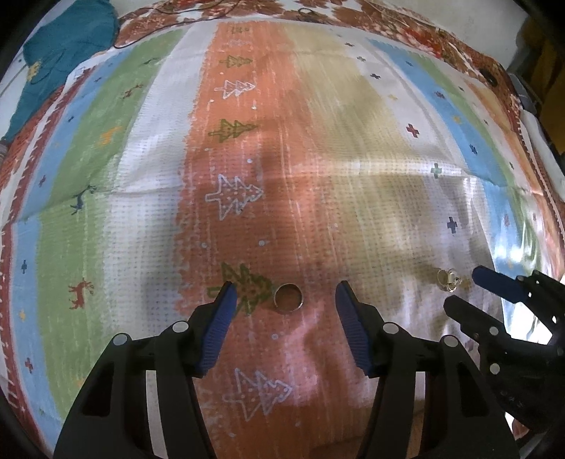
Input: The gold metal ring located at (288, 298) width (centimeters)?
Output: 1.9 centimeters
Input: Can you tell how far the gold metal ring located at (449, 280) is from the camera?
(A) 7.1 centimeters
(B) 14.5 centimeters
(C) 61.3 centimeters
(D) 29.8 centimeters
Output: B
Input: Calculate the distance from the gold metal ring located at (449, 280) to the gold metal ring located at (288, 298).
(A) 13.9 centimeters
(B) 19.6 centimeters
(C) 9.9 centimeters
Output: A
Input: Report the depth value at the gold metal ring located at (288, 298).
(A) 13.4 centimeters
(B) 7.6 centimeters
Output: A
